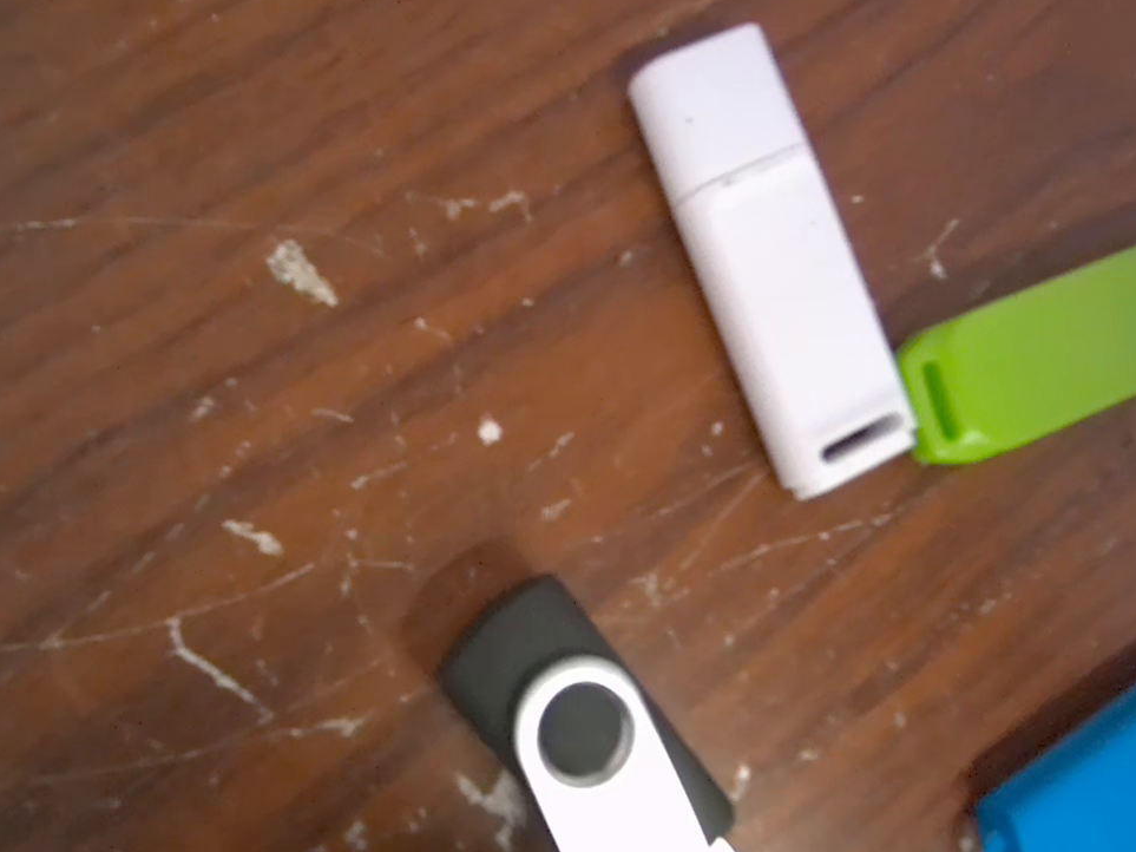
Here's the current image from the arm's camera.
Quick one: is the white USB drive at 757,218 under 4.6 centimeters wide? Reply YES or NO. YES.
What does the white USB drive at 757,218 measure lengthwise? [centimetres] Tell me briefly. close to 5.7 centimeters
